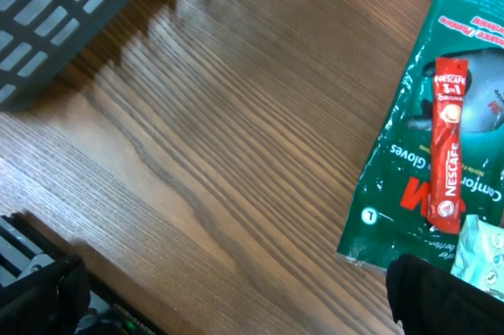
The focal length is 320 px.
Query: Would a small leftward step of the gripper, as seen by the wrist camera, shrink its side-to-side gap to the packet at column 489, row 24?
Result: no
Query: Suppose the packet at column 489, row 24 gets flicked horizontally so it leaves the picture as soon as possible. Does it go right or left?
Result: right
